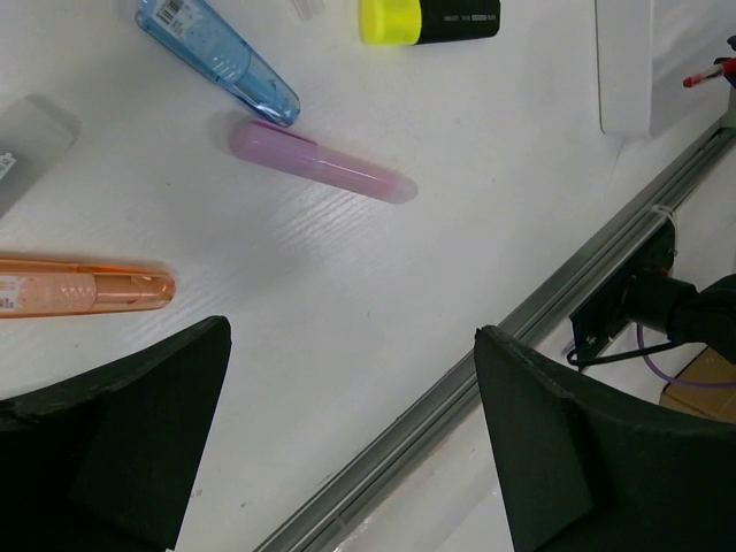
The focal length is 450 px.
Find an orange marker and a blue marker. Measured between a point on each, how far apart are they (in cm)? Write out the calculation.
Orange marker: at (37, 288), depth ≈ 19.4 cm
Blue marker: at (185, 25), depth ≈ 19.5 cm
Gap in the image plane ≈ 13.1 cm
Depth gap = 19.5 − 19.4 = 0.1 cm
Total distance = √(gap in the image plane² + depth gap²) = √(13.1² + 0.1²) = 13.1 cm
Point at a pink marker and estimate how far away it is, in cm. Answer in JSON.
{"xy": [261, 143], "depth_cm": 22.6}
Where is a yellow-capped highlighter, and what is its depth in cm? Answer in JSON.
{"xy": [389, 22], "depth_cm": 24.5}
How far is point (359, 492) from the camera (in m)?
0.389
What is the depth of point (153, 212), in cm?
22.3
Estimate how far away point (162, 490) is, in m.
0.104
